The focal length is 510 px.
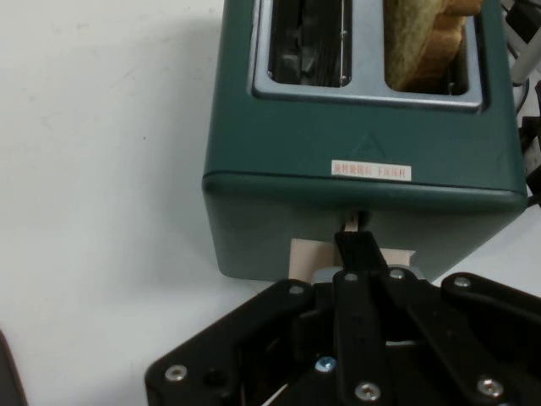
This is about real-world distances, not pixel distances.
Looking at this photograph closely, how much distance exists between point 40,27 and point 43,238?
0.183 m

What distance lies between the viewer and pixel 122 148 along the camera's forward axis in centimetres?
37.5

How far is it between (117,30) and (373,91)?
0.932 feet

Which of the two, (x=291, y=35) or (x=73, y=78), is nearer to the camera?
(x=291, y=35)

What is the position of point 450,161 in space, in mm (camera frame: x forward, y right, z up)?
(197, 68, 15)

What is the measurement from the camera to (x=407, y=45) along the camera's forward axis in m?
0.238

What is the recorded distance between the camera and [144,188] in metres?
0.363

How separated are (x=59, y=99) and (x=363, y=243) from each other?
0.983ft

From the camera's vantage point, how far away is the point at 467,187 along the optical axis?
194 millimetres

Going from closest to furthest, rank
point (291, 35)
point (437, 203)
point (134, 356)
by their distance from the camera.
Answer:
point (437, 203), point (134, 356), point (291, 35)

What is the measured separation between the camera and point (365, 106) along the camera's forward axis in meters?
0.204

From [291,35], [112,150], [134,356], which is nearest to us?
[134,356]

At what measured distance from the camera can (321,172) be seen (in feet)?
0.635

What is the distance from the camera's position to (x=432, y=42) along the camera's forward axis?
0.217 metres

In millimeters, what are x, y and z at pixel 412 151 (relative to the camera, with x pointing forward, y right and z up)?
(197, 55, 19)

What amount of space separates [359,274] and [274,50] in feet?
0.390

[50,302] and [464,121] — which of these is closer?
[464,121]

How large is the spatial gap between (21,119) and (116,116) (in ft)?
0.225

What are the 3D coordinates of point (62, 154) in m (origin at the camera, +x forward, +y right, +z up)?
(0.372, -0.151, 0.035)

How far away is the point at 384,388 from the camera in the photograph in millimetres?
92

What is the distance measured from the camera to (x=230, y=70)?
0.698ft

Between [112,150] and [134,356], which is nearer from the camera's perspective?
[134,356]

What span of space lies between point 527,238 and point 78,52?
0.362 metres
